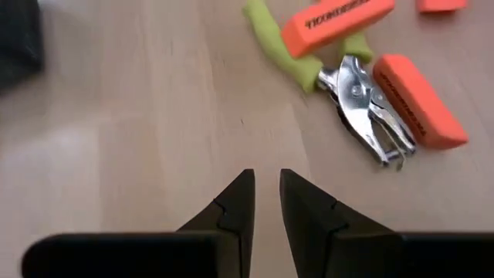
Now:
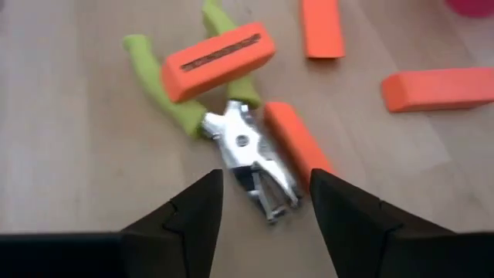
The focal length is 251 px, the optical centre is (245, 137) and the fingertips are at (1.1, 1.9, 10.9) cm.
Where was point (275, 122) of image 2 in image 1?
[390, 73]
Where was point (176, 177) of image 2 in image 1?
[291, 127]
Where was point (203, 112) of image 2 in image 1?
[320, 66]
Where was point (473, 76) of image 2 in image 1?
out of view
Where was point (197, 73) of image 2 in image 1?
[319, 29]
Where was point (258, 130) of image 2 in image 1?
[371, 81]
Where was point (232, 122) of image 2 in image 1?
[347, 75]
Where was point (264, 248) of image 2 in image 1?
[376, 186]
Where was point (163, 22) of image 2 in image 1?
out of view
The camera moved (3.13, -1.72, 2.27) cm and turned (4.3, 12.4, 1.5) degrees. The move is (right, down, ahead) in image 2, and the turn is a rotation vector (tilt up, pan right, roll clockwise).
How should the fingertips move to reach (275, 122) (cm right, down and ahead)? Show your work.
In image 1: (390, 73)
Lens distortion: small
With the camera's turn undone = (390, 73) rotated by (-4.3, -12.4, -1.5) degrees = (322, 95)
Disparity in x = 322 − 275 = 47 px
Pixels from centre = 322 − 245 = 77 px
Depth = (focal length × move right − pixels from centre × move ahead) / disparity = (251 × 3.13 − 77 × 2.27) / 47 = (785.63 − 174.79) / 47 = 610.84 / 47 = 13.0 cm
Right of the camera = (x − centre x) × depth / focal length = (275 − 245) × 13.0 / 251 = 1.6 cm
Down from the camera = (y − centre y) × depth / focal length = (122 − 137) × 13.0 / 251 = -0.8 cm
From the fingertips = (right, down, depth) − fingertips = (1.6, -0.8, 13.0) − (1.1, 1.9, 10.9) = (0.5, -2.7, 2.1) cm
If I closed now, would that point be between the fingertips? no
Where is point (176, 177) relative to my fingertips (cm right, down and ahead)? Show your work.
In image 1: (291, 127)
Lens distortion: small
With the camera's turn undone = (291, 127) rotated by (-4.3, -12.4, -1.5) degrees = (236, 145)
Disparity in x = 236 − 176 = 60 px
Pixels from centre = 236 − 245 = -9 px
Depth = (focal length × move right − pixels from centre × move ahead) / disparity = (251 × 3.13 − (-9) × 2.27) / 60 = (785.63 − (-20.43)) / 60 = 806.06 / 60 = 13.4 cm
Right of the camera = (x − centre x) × depth / focal length = (176 − 245) × 13.4 / 251 = -3.7 cm
Down from the camera = (y − centre y) × depth / focal length = (177 − 137) × 13.4 / 251 = 2.1 cm
From the fingertips = (right, down, depth) − fingertips = (-3.7, 2.1, 13.4) − (1.1, 1.9, 10.9) = (-4.8, 0.2, 2.5) cm
If I closed now, would that point be between the fingertips? no
